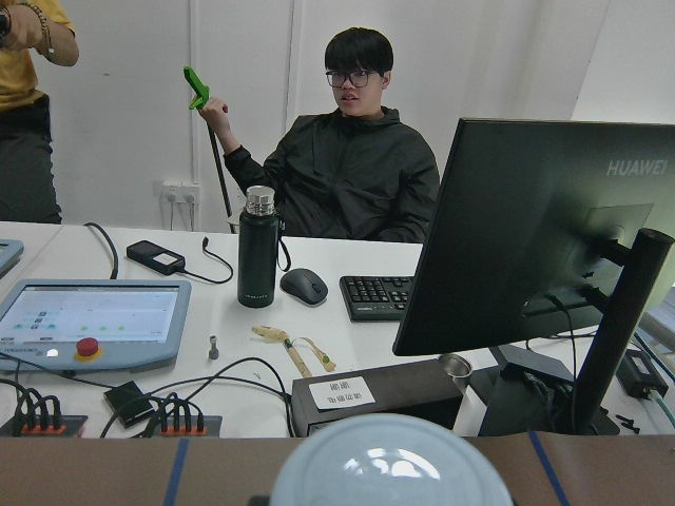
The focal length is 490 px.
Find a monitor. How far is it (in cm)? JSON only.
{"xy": [542, 200], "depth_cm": 56.0}
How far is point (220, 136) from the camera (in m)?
1.394
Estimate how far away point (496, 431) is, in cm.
67.2
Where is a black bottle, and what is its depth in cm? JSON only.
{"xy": [258, 221], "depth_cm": 83.9}
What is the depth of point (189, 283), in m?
0.903
